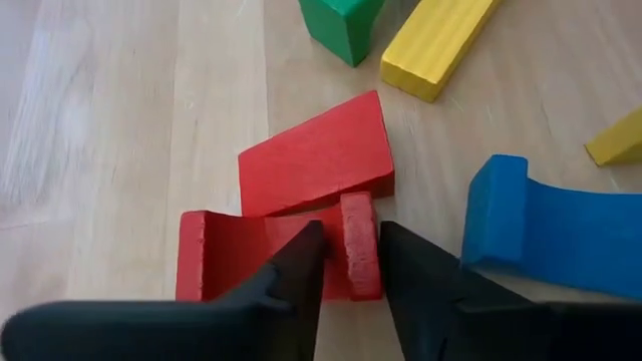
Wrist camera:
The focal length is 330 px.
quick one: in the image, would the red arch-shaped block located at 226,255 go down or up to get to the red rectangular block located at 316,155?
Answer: up
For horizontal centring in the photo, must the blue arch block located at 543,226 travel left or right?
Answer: left
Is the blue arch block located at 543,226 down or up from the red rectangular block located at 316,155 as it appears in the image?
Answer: down
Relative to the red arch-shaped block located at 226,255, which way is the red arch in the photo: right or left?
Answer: right
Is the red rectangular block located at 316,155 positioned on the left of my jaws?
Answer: yes
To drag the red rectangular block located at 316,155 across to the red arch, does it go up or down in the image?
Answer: down
